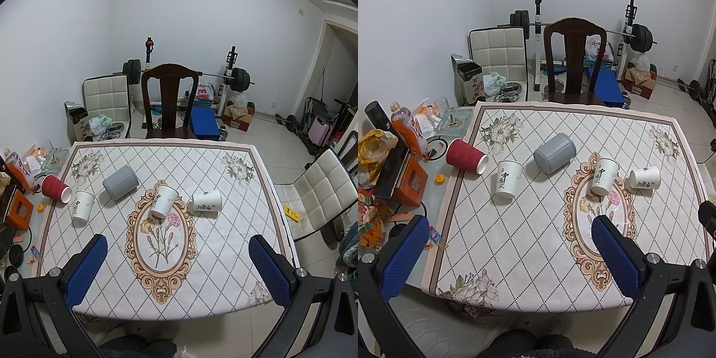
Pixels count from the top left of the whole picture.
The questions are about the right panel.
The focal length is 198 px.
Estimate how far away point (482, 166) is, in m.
0.599
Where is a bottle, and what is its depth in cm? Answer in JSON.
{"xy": [408, 127], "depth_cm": 55.5}
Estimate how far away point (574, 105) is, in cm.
75.3
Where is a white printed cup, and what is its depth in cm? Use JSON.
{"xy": [507, 179], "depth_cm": 51.7}
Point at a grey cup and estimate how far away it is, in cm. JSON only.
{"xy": [554, 153], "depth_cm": 53.4}
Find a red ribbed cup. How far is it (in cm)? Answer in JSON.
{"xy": [466, 160], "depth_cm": 56.3}
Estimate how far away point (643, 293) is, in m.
0.049
